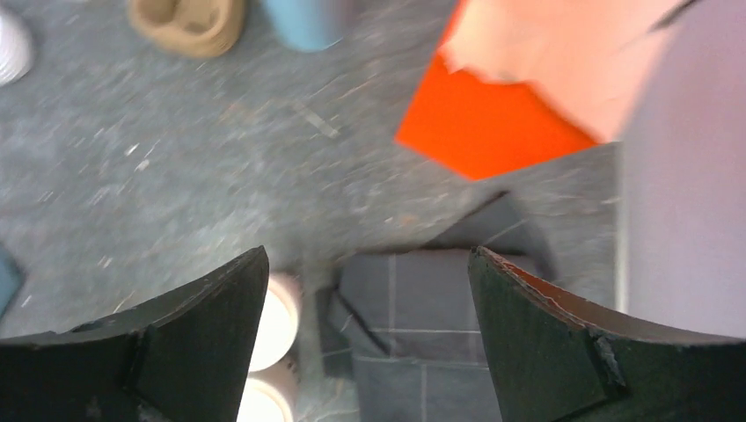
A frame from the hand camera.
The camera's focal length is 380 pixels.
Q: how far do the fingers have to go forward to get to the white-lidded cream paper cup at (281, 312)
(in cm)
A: Approx. 6.6 centimeters
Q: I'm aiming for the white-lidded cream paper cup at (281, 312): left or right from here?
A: Left
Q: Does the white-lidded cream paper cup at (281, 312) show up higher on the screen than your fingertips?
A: No
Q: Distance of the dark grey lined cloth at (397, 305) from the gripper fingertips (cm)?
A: Approx. 28.5 centimeters
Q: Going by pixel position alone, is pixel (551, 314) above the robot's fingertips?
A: No
